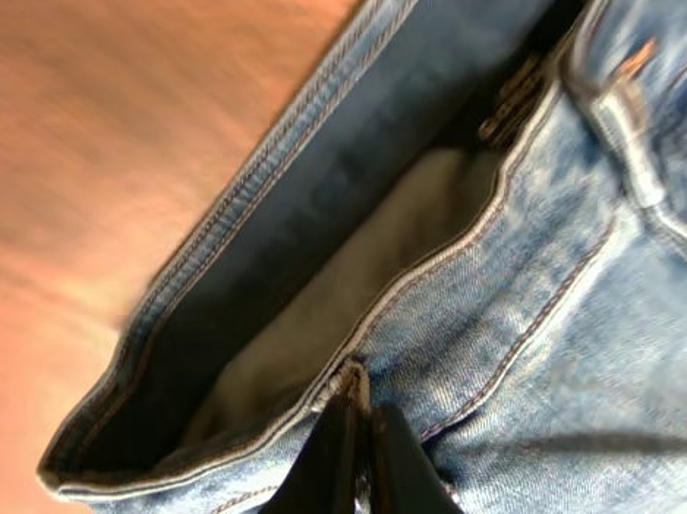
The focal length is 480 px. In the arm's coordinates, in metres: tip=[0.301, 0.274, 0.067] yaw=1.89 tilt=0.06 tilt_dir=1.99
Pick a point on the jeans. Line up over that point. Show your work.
Jeans: pixel (592, 350)
Going straight down, the gripper lands at: (348, 262)
Error right in the image ~ 0.095 m
Error up in the image ~ -0.044 m
Image right, in the arm's axes = (cos(yaw), sin(yaw)) = (cos(1.89), sin(1.89)) = (-0.314, 0.949)
Image up, in the arm's axes = (-sin(yaw), cos(yaw)) = (-0.949, -0.314)
Move = error right * image right + error up * image up = 0.095 * (-0.314, 0.949) + (-0.044) * (-0.949, -0.314) = (0.012, 0.104) m
New position = tip + move = (0.301, 0.274) + (0.012, 0.104) = (0.313, 0.378) m
Distance to move = sqrt(0.012**2 + 0.104**2) = 0.105 m
Already lined up (within 0.02 m)? 0.105 >= 0.02, so no
